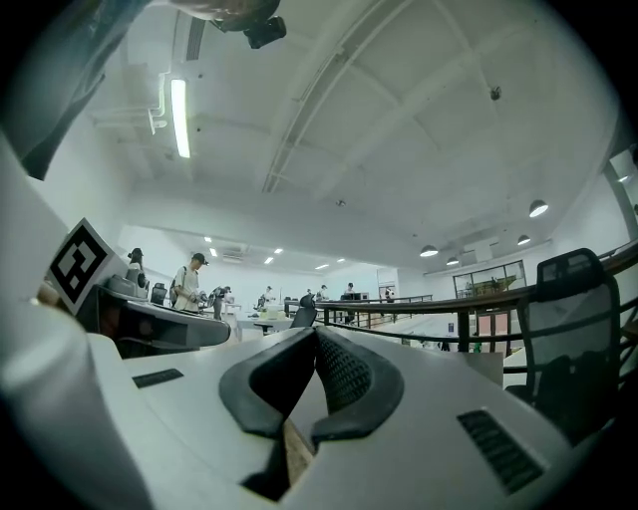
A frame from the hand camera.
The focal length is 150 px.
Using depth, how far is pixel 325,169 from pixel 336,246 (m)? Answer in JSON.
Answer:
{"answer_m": 1.93}
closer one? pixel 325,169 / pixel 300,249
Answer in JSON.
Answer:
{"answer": "pixel 325,169"}
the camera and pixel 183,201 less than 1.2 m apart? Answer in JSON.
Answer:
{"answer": false}
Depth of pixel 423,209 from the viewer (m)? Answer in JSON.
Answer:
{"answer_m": 3.74}
